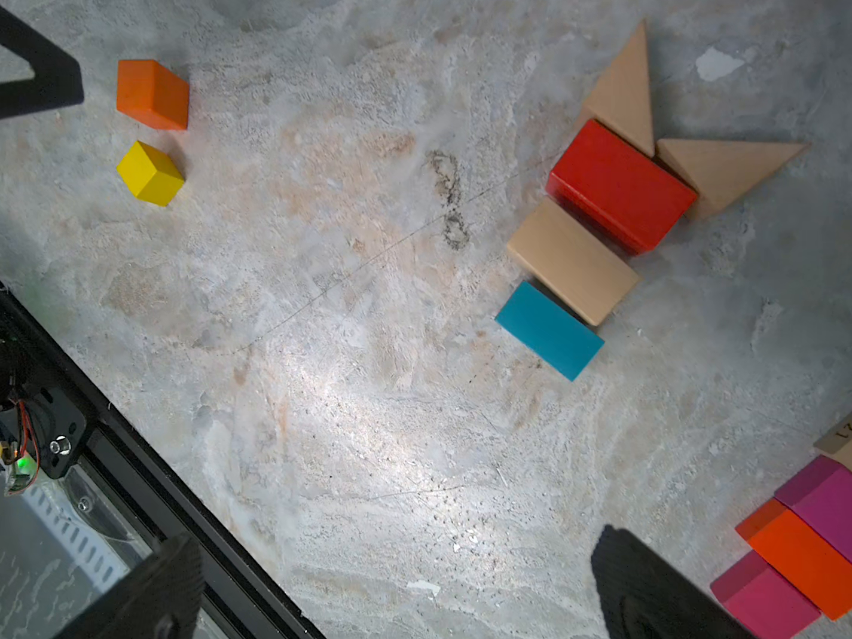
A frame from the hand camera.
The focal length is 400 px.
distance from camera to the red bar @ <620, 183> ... 19 cm.
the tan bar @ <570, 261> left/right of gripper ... Right.
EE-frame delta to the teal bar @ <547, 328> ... Right by 8 cm, then up by 1 cm, then forward by 13 cm.
